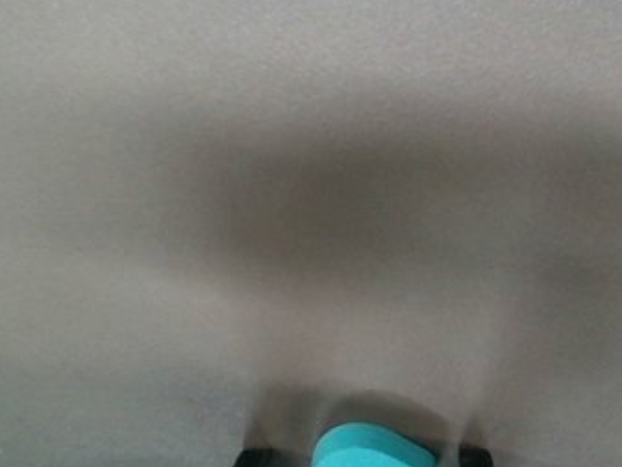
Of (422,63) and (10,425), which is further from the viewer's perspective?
(10,425)

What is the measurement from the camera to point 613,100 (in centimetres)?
12.4

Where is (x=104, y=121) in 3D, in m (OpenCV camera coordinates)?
(-0.037, -0.021, 0.137)

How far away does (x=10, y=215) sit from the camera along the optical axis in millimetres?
146

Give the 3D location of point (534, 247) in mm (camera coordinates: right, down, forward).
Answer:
(43, 3, 135)

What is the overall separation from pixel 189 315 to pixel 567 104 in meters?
0.084

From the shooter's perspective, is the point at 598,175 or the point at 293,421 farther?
the point at 293,421

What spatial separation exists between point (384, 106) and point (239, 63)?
2.7 cm

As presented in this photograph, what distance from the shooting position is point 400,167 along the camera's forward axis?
13.3 centimetres

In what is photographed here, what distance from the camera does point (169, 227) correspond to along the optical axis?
14.3 cm

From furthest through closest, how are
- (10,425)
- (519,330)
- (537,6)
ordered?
(10,425) → (519,330) → (537,6)

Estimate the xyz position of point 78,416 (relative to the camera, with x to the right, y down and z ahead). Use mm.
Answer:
(-48, 39, 160)

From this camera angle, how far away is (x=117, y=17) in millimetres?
131

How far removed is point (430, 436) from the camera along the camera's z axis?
0.499 ft

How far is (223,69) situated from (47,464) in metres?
0.096

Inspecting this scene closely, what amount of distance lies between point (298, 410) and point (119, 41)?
3.18 inches

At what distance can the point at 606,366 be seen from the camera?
0.141 meters

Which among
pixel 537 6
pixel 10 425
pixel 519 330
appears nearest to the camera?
pixel 537 6

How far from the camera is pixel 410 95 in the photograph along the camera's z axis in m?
0.128

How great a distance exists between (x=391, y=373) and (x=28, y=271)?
0.075m

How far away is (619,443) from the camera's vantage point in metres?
0.147
